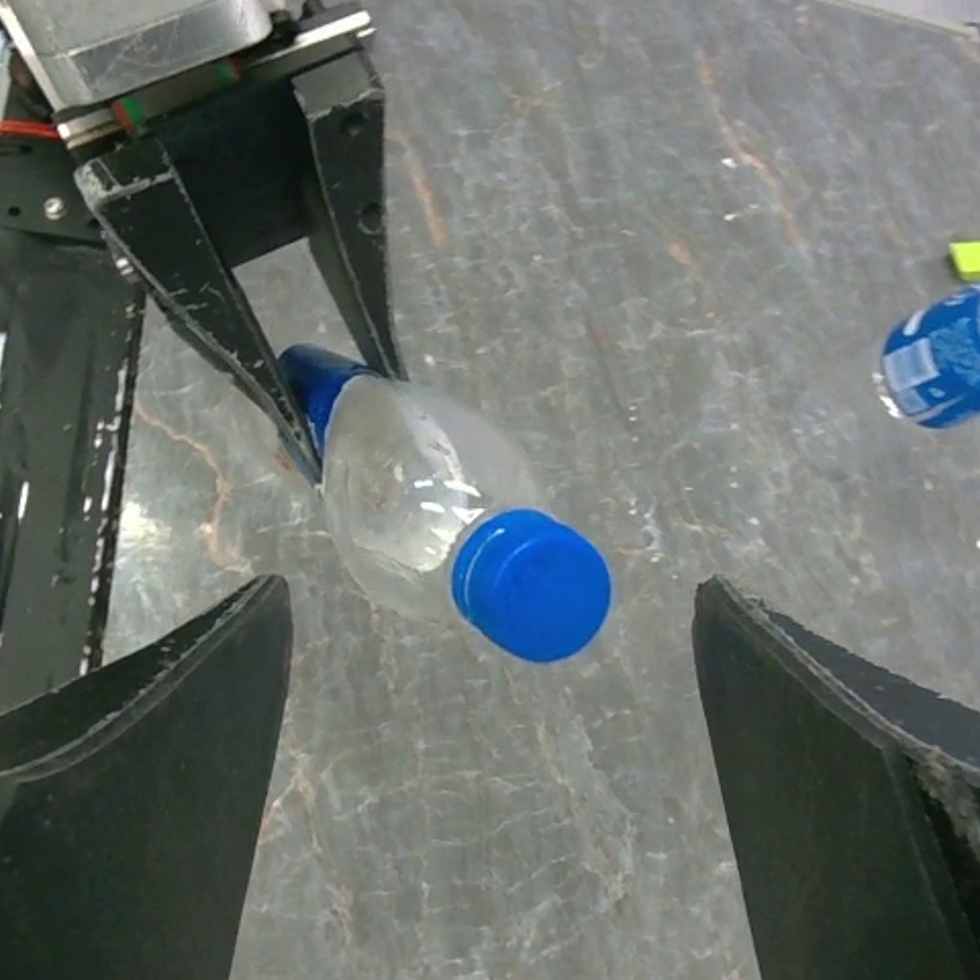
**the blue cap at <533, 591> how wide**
3.4 cm

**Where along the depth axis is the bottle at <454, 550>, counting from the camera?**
20.9 cm

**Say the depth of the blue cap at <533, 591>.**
18.4 cm

